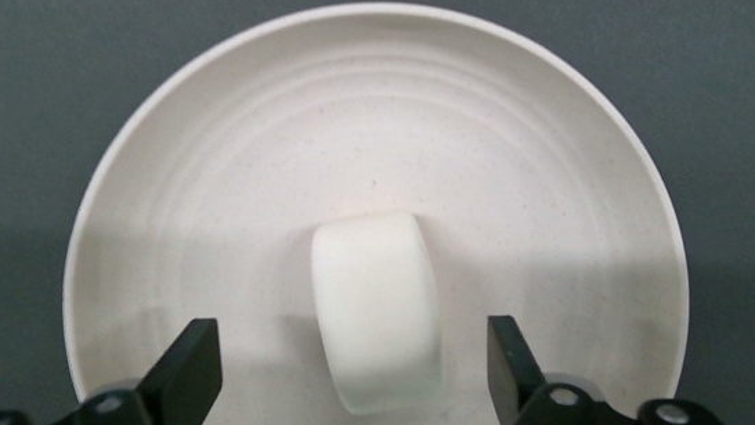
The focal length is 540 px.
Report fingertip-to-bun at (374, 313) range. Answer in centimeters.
1.4 cm
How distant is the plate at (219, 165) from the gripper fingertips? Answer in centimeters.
7.6 cm
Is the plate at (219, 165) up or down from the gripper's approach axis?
up
